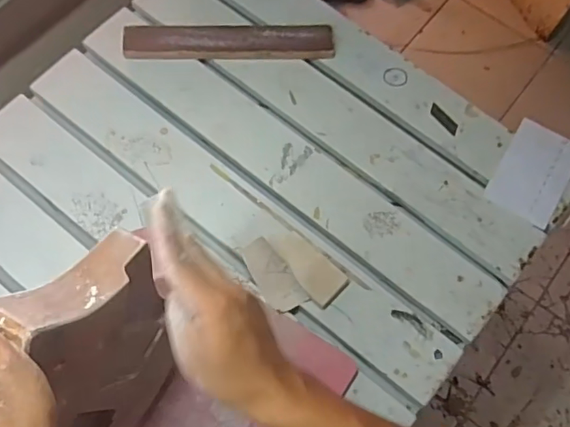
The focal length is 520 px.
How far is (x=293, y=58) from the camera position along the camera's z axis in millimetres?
804

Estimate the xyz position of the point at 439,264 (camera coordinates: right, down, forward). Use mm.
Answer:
(202, 69, 689)

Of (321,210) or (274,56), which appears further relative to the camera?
(274,56)

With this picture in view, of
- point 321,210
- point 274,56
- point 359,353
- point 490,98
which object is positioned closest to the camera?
point 359,353

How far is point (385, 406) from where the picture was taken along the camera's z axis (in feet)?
2.02

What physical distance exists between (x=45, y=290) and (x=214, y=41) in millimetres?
533

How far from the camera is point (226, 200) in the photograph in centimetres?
70.7

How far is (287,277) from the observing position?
0.66m

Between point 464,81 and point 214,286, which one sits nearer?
point 214,286

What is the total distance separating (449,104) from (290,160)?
24.8 cm

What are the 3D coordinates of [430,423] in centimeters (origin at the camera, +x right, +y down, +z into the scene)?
(37.8, 55.0, 132.0)

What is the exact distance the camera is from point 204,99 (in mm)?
769

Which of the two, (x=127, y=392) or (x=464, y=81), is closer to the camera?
(x=127, y=392)

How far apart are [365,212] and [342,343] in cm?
18.1

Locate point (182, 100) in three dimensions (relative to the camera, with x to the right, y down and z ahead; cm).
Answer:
(-14.7, -15.7, 76.5)

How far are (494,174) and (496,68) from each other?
3.818ft

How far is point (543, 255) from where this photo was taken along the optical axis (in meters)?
1.55

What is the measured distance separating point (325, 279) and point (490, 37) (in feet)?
4.63

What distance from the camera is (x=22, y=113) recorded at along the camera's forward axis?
748 millimetres

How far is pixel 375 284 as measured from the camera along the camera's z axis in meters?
0.67

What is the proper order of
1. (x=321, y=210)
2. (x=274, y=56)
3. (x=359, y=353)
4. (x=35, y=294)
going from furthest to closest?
(x=274, y=56) > (x=321, y=210) > (x=359, y=353) > (x=35, y=294)

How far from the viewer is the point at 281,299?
65.3 centimetres

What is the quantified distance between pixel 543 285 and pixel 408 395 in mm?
1048
